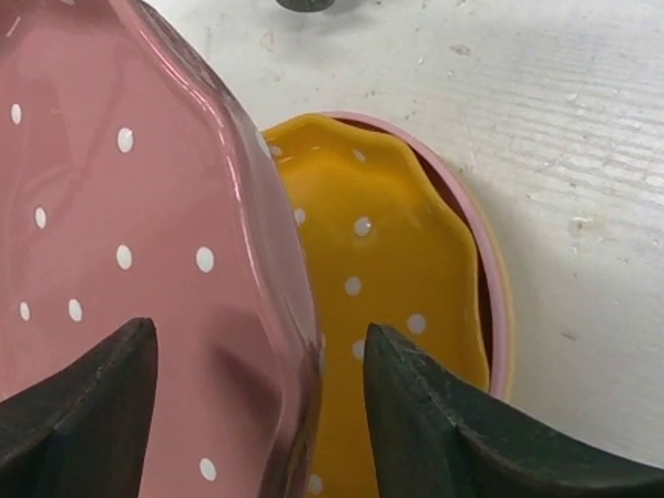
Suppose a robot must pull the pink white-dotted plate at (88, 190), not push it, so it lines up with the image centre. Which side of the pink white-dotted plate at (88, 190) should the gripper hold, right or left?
right
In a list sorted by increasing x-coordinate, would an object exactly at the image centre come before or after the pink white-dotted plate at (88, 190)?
after
